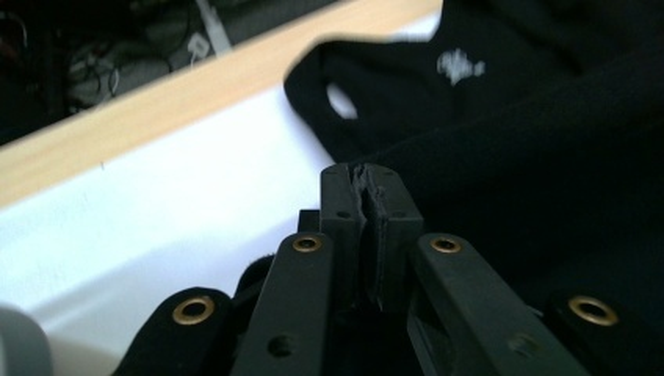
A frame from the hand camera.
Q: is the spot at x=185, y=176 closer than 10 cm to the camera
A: No
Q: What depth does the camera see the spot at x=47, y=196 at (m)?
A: 0.234 m
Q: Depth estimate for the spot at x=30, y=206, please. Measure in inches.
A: 9.1 in
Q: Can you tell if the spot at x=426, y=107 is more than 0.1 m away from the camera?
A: Yes
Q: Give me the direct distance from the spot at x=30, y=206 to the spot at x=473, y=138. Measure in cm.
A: 28.3 cm
